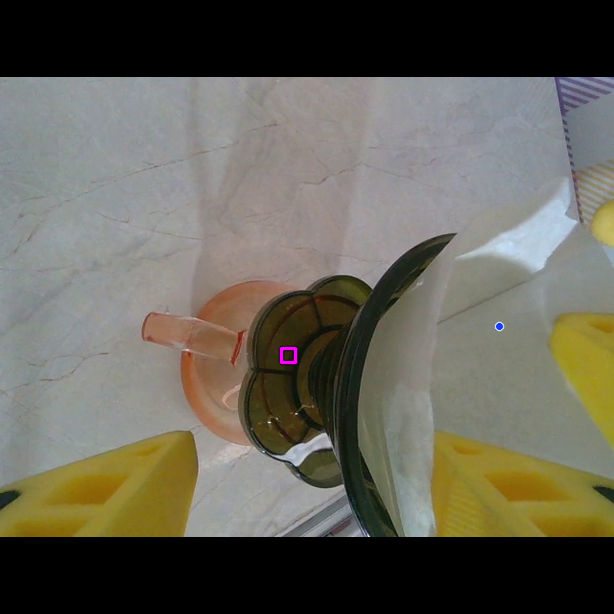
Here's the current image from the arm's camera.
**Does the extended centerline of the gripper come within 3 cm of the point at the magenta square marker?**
Yes

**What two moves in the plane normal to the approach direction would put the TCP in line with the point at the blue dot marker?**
7.3 cm to the right / 0.5 cm up

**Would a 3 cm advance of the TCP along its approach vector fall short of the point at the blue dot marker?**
Yes

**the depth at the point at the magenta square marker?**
16.3 cm

